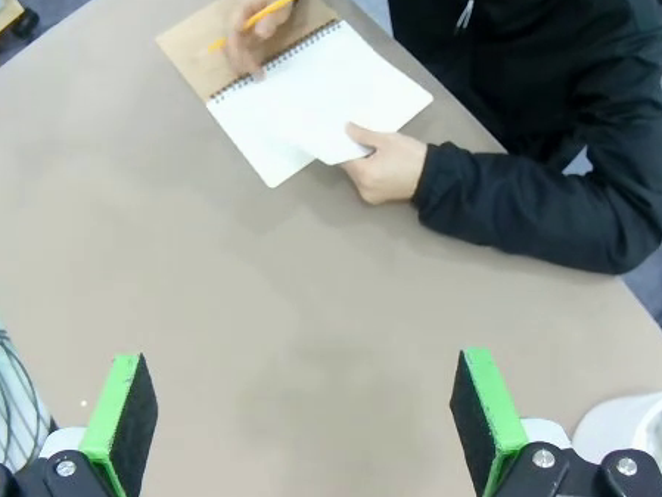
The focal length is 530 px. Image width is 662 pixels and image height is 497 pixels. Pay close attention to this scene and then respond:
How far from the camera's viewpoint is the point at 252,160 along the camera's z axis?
0.598m

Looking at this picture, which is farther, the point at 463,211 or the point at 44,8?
the point at 44,8

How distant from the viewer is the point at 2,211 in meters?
0.590

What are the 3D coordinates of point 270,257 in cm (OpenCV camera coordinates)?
(-6.4, 1.0, 56.8)

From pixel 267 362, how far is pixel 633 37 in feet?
1.652

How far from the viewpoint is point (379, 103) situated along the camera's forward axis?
0.616 metres

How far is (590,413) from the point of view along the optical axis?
0.500m

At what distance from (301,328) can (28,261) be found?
338 mm

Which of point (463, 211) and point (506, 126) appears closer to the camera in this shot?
point (463, 211)

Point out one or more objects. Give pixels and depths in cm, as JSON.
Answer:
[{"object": "paper sheet", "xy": [322, 93], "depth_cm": 62.0}]

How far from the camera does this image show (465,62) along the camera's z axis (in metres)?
0.699

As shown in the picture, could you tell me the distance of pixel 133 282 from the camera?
56.3cm

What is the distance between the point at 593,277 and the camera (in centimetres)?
55.3

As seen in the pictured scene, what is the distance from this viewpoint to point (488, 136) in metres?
0.605

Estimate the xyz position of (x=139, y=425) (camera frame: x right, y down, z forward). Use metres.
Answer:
(-0.047, 0.043, 0.120)

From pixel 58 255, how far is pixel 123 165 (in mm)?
132

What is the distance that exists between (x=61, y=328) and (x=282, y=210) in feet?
0.938

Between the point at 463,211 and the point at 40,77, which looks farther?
the point at 40,77
